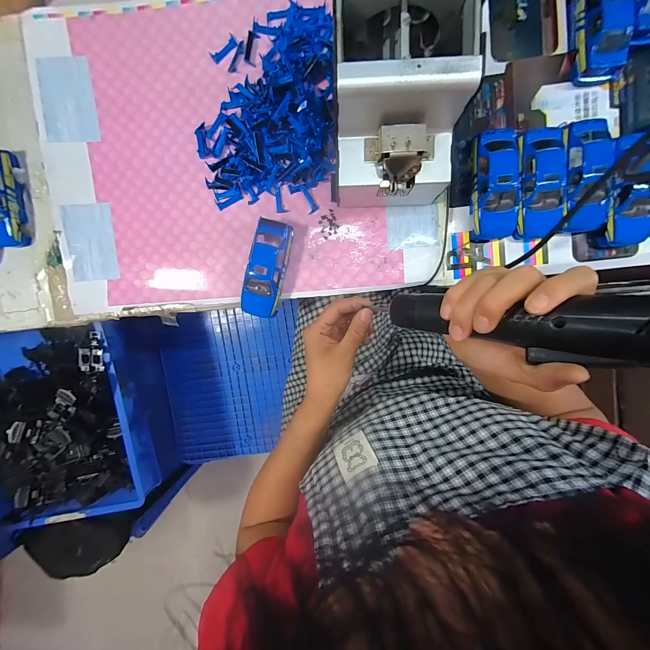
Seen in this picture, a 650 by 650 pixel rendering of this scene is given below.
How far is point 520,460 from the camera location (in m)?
0.245

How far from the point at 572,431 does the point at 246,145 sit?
486mm

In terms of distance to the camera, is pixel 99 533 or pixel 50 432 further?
pixel 99 533

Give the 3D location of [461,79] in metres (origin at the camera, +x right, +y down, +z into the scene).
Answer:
(0.115, -0.207, 0.248)

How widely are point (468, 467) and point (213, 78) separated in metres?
0.552

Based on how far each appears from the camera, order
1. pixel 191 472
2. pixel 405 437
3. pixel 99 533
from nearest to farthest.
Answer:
pixel 405 437, pixel 99 533, pixel 191 472

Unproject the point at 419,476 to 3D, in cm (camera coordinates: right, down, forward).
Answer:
(8.7, 13.9, 27.0)

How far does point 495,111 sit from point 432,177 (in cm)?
16.5

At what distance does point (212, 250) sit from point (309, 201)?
153 millimetres

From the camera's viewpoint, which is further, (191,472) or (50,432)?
(191,472)

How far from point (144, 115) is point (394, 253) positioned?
1.284 feet

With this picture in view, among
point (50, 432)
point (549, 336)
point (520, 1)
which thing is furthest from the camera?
point (50, 432)

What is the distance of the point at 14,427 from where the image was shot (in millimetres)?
600

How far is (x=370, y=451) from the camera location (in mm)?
292

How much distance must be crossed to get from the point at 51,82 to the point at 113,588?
113.8cm

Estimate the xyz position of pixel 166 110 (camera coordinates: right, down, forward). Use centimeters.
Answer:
(-21.6, -29.3, 40.3)

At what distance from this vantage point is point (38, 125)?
405 mm

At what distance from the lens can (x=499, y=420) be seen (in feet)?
0.955

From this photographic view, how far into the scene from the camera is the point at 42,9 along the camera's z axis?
0.388 metres

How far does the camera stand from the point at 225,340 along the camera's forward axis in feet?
3.017

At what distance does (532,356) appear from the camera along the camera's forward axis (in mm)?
195

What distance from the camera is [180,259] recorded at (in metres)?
0.423
